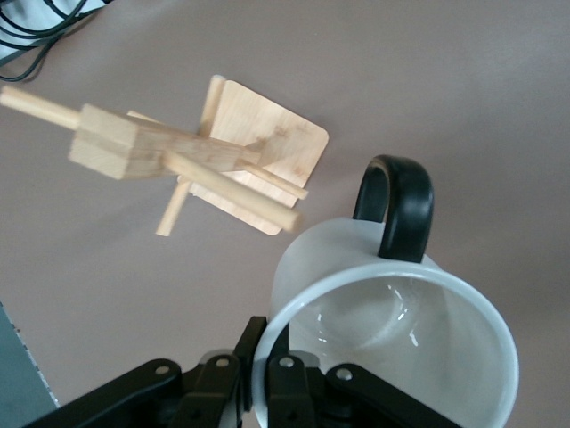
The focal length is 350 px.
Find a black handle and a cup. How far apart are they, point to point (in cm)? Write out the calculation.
Black handle: at (396, 183), depth ≈ 11.5 cm
Cup: at (385, 311), depth ≈ 19.0 cm
Offset in the image plane ≈ 6.6 cm
Depth offset = 19.0 − 11.5 = 7.5 cm
Distance = √(offset in the image plane² + depth offset²) = √(6.6² + 7.5²) = 10.0 cm
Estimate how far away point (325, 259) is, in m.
0.128
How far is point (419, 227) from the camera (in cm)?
11.2
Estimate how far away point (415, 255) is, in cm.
11.5
